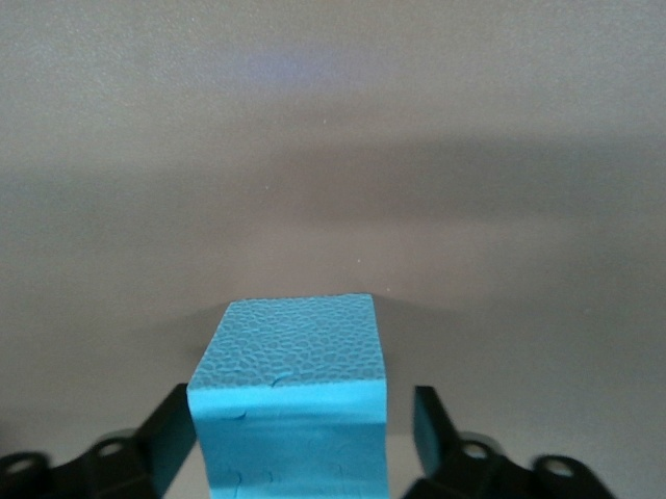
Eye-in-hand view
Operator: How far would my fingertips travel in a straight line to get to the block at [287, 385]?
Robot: approx 5.0 cm
